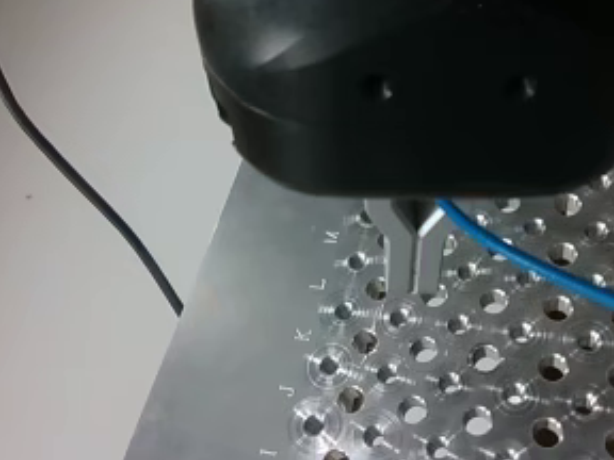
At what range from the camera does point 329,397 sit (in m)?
0.211

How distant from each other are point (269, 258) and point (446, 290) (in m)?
0.069

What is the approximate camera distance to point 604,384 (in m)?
0.186

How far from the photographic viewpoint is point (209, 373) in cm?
22.7

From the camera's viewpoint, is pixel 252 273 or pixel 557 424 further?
pixel 252 273

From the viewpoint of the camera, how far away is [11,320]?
0.663 metres

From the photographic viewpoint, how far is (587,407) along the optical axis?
0.185 metres

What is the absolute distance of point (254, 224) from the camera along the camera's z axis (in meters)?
0.256

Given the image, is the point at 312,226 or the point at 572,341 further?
the point at 312,226

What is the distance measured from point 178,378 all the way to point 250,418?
0.032 metres

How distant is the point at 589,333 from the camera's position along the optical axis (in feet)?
0.642

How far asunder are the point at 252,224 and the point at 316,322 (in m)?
0.052

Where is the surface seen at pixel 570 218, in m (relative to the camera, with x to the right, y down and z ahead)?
(0.090, -0.004, 0.216)

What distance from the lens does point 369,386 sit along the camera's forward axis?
8.18 inches

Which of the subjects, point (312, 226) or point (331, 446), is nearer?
point (331, 446)

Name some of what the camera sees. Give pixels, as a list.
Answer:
- cable (591, 290)

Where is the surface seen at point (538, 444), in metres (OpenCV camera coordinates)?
(0.067, 0.063, 0.183)

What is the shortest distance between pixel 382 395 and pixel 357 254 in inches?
2.12
